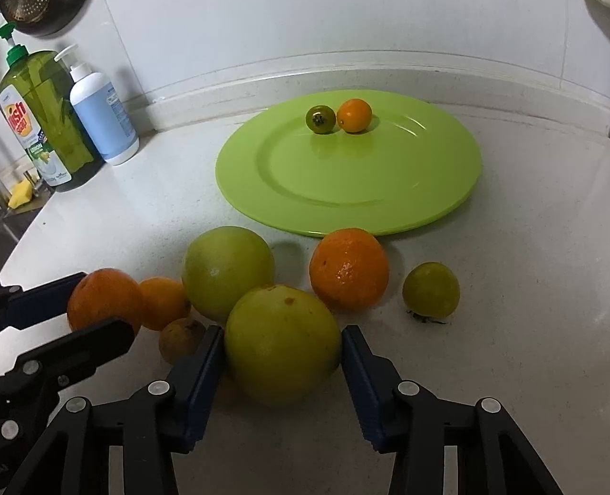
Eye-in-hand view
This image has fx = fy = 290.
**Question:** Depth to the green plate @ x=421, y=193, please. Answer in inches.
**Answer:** 7.3

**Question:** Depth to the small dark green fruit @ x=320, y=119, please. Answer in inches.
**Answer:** 9.9

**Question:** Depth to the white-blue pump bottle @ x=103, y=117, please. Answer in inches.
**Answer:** 11.0

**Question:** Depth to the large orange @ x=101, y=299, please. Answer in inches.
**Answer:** 4.0

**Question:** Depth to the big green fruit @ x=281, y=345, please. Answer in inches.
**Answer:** 3.8

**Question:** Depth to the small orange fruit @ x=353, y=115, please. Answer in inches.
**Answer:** 9.6

